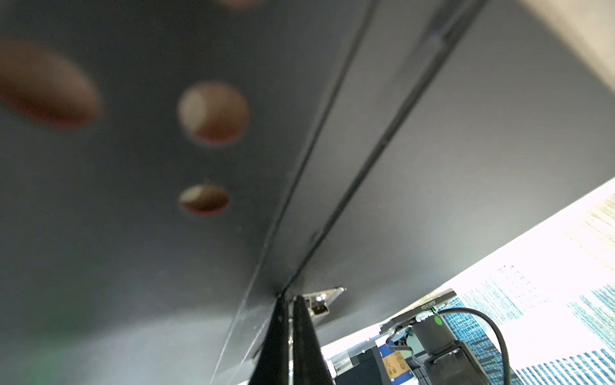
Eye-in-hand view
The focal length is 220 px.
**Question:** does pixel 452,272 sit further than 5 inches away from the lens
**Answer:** Yes

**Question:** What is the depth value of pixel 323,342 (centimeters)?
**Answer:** Roughly 22.0 centimeters

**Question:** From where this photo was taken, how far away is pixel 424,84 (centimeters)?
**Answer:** Roughly 4.3 centimeters

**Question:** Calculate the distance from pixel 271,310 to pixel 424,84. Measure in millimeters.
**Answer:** Roughly 102 millimeters

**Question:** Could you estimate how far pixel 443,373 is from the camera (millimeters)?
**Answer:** Roughly 377 millimeters

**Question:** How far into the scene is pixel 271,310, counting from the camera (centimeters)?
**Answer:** Roughly 10.3 centimeters

